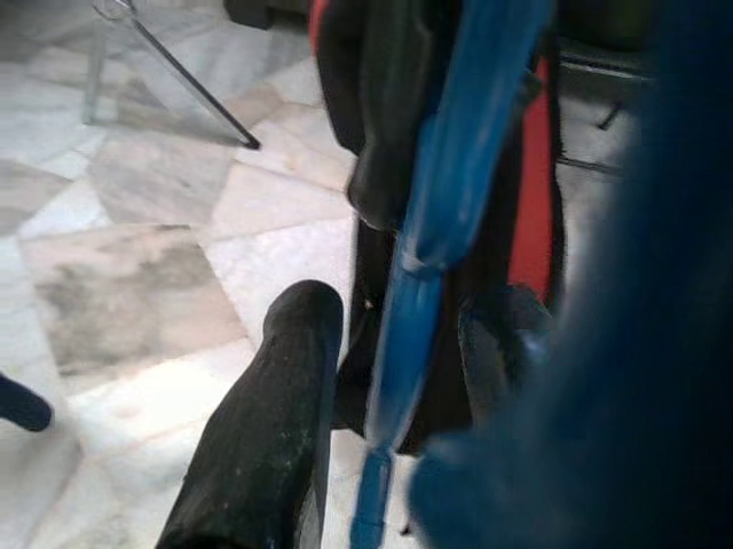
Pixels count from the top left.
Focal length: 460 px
more distant: the spot at (x=669, y=134) or the spot at (x=313, y=263) ... The spot at (x=313, y=263)
the spot at (x=653, y=328) camera depth ... 6.1 cm
more distant of the spot at (x=645, y=158) / the spot at (x=88, y=110) ... The spot at (x=88, y=110)
depth at the spot at (x=30, y=254) ... 91.5 cm
the spot at (x=111, y=214) distance from lens ... 97.2 cm
d(the spot at (x=88, y=110), the spot at (x=653, y=328)) ... 130.2 cm
